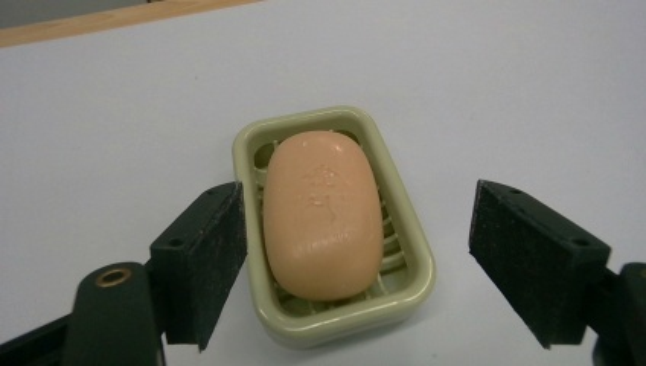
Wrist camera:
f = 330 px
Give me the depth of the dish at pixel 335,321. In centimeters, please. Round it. About 14cm
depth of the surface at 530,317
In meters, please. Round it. About 0.08m
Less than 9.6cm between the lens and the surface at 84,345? Yes
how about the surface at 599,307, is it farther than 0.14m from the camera No
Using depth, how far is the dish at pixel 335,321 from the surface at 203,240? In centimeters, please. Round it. About 9cm
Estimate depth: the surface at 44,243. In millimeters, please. About 190mm
